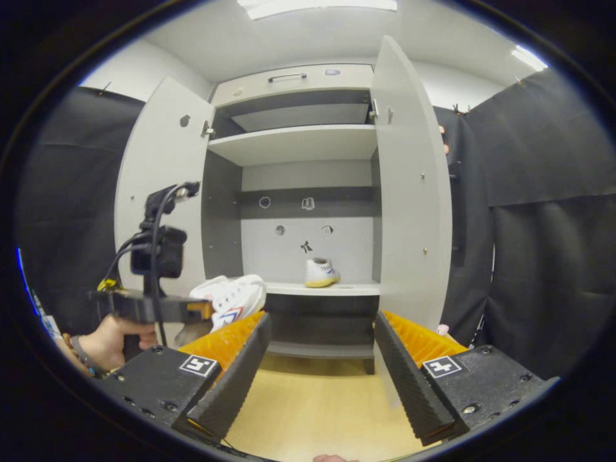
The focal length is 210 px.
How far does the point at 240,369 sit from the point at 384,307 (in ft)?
1.20

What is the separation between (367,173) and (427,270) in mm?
589

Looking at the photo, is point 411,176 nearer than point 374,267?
Yes

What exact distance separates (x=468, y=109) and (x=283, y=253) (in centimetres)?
154.0

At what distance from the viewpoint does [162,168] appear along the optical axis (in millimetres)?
349

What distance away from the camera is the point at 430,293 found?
0.615 feet

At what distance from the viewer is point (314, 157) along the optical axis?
70.2 cm

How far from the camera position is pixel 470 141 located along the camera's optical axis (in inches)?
33.02

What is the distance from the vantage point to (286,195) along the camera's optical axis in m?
0.76

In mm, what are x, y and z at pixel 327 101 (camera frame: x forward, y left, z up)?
(535, -54, 472)

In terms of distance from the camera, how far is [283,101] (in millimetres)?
528

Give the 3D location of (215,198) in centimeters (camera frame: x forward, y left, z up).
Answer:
(59.3, 29.0, 11.6)

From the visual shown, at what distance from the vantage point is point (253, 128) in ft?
2.33

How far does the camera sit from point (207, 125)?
0.48 metres

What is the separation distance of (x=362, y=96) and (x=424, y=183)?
494 millimetres

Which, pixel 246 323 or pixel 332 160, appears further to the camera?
pixel 332 160

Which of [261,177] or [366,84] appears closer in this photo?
[366,84]
